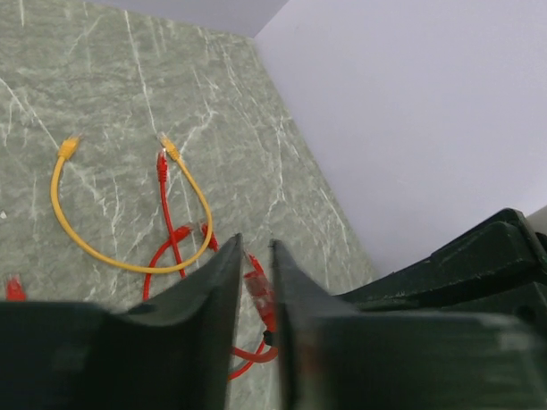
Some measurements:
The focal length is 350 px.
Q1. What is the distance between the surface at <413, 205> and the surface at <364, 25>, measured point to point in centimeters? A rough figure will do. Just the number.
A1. 38

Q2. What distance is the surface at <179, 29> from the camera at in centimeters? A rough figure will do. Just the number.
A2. 64

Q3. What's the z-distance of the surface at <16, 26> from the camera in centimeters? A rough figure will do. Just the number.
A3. 41

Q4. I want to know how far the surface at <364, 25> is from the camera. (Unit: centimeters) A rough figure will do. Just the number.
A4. 70

